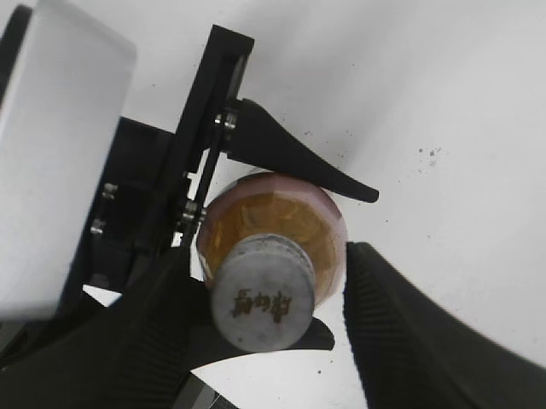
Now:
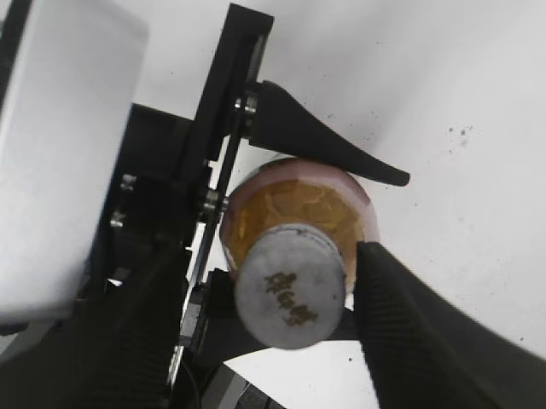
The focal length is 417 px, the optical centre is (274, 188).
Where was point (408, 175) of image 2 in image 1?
[377, 192]
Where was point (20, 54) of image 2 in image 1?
[18, 69]
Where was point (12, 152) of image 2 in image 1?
[5, 159]
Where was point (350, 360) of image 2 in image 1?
[319, 372]
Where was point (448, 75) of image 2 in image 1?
[418, 99]
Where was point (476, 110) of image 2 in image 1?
[443, 133]
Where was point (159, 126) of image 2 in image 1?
[142, 138]
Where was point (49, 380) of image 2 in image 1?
on the gripper
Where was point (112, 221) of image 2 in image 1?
[92, 228]
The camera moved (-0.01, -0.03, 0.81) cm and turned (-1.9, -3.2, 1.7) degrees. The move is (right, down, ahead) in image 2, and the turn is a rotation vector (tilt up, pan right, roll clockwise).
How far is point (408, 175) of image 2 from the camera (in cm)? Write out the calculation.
Same point in image 1: (377, 192)
Lens distortion: small
Corrected for the turn = (377, 192) rotated by (1.9, 3.2, -1.7) degrees = (402, 175)
Shift in x = 402 - 408 = -6 px, too small to triangulate
Depth ~ 18.5 cm
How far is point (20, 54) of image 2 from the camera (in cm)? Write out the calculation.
Same point in image 1: (18, 69)
Lens distortion: small
Corrected for the turn = (18, 69) rotated by (1.9, 3.2, -1.7) degrees = (43, 65)
Shift in x = 43 - 20 = 23 px
Pixels from centre = 43 - 274 = -231 px
Depth = (focal length * move right - pixels from centre * move ahead) / shift = (417 * (-0.01) - (-231) * 0.81) / 23 = (-4.17 - (-187.11)) / 23 = 182.94 / 23 = 8.0 cm
